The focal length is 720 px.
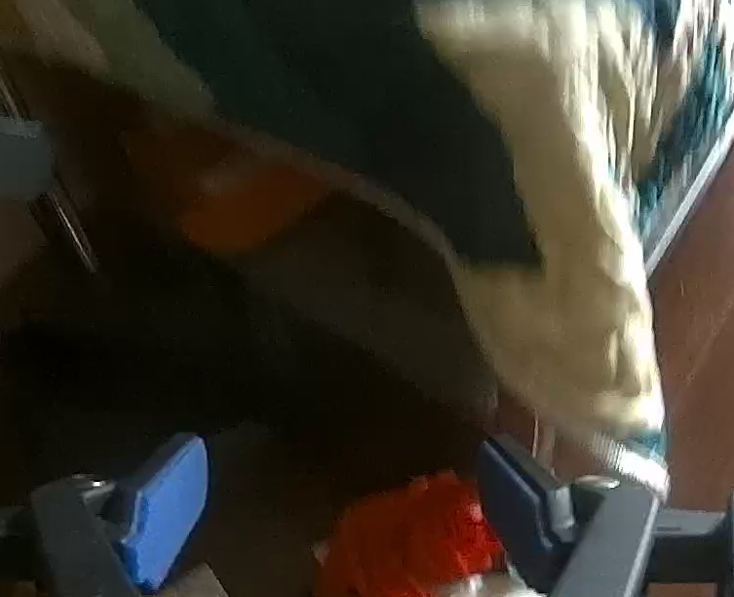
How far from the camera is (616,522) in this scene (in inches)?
3.28

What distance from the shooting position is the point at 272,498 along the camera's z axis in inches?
24.22

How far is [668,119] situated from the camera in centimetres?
30.4

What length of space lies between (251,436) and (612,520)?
0.59m

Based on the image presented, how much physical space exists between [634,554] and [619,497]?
1.5 centimetres

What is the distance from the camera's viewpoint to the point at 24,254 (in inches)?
28.06

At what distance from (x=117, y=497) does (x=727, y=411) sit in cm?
66.7

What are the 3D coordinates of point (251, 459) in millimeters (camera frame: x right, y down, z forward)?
(-104, 146, 641)

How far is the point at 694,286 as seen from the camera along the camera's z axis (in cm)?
72.6

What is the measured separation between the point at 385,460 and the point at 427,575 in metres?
0.18

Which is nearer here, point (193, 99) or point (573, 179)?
point (573, 179)

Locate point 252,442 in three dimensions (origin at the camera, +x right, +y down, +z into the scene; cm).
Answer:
(-10.3, 13.1, 65.1)

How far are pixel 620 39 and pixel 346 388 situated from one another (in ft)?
1.42

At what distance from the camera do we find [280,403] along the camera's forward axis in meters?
0.64

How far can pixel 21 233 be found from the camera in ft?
2.30

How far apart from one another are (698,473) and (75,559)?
64.1 centimetres

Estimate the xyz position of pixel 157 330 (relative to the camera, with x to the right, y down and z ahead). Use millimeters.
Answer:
(-195, 30, 659)

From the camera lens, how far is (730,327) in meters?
0.69

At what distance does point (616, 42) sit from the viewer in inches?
9.74
